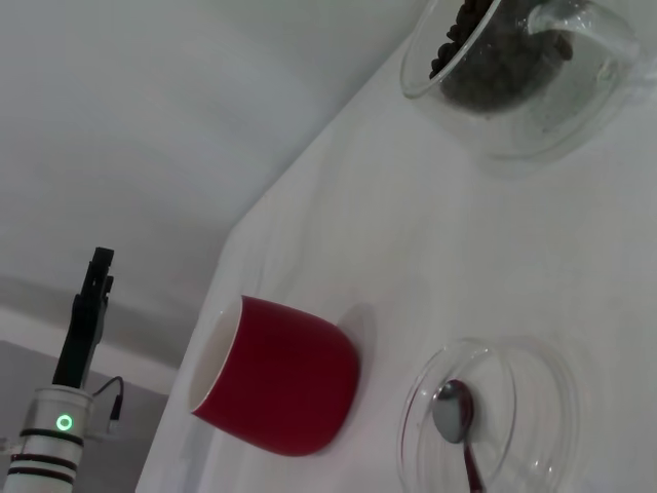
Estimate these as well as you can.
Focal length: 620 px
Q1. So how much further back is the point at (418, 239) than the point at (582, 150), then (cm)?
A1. 11.4

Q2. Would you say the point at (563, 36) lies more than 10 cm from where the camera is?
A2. yes

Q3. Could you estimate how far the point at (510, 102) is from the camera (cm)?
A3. 29.8

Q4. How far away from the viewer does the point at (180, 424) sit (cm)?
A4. 79.9

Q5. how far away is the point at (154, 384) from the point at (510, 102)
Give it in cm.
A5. 150.0

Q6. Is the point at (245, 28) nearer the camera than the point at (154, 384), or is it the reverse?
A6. point at (245, 28)

